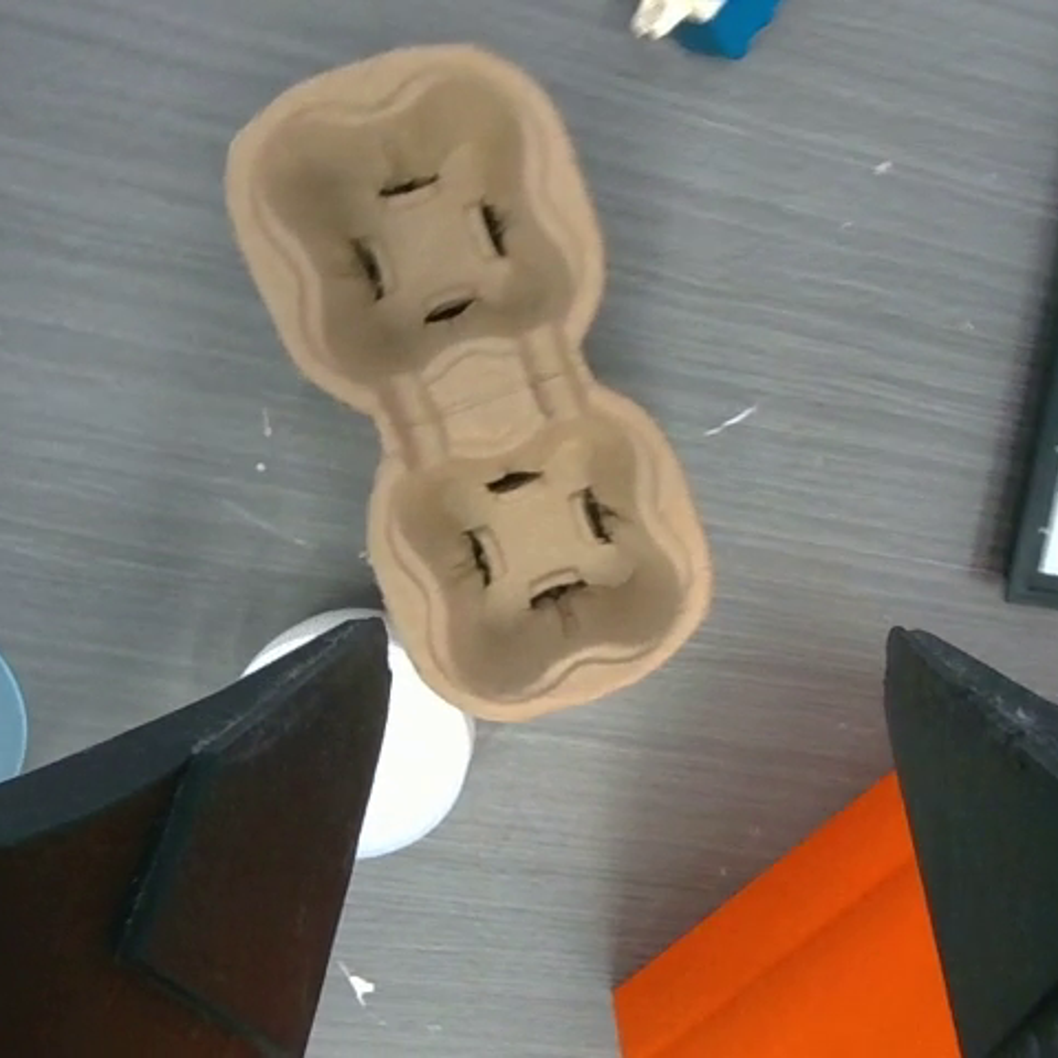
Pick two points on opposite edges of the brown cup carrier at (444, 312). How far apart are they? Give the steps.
True size ≈ 21.3 cm
Endpoints: (359, 64), (579, 701)
Size in pixels = √((579 − 359)² + (701 − 64)²) = 674 px
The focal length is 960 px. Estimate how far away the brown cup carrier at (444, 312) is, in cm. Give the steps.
Depth = focal length × true size / size in pixels = 960 × 21.3 / 674 = 30.3 cm
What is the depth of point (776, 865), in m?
0.438
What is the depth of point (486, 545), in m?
0.355
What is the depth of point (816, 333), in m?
0.405
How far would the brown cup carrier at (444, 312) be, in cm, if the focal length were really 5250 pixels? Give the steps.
Depth = focal length × true size / size in pixels = 5250 × 21.3 / 674 = 165.9 cm
